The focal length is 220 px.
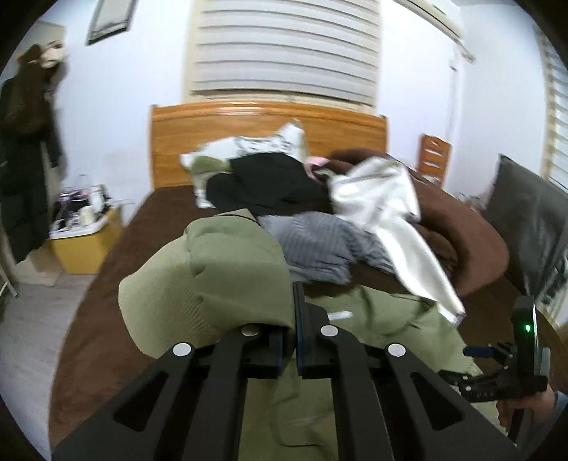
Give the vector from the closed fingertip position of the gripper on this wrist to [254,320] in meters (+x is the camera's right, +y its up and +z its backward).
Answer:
(-0.012, 0.002, 0.052)

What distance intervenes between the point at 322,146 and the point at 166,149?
886mm

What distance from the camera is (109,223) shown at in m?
0.95

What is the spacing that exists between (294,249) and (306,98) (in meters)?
1.03

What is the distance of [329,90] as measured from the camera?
1.11 metres

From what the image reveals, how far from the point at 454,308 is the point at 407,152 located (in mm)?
1445

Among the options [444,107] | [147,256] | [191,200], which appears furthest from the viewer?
[444,107]

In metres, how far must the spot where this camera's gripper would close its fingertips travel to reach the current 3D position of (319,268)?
0.43

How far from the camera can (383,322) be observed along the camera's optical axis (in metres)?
0.42

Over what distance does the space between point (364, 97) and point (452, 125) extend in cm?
108.2

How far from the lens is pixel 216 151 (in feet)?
3.27

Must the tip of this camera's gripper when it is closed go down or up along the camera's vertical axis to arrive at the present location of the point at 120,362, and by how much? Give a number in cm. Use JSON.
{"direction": "down", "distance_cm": 21.5}

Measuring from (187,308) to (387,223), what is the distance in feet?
2.21

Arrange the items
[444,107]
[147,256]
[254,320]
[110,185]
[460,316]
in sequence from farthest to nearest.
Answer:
[444,107], [110,185], [147,256], [460,316], [254,320]

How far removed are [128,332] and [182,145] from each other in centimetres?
96.8

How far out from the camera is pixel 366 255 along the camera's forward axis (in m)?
0.60

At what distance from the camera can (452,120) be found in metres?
1.38

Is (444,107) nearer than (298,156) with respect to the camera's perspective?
No

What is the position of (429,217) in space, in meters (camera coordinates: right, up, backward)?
(0.451, 0.054, -0.572)

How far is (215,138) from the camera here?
3.394ft

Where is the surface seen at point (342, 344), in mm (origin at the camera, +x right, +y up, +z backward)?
(20, -38, -66)

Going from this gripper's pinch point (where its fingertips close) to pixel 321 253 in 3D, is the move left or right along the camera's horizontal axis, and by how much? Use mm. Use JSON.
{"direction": "right", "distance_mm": 92}

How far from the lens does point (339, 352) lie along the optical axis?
63mm

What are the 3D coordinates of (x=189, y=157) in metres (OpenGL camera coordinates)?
(-0.497, 0.402, -1.004)

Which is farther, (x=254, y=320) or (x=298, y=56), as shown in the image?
(x=298, y=56)

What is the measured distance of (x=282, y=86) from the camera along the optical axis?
1.04 meters
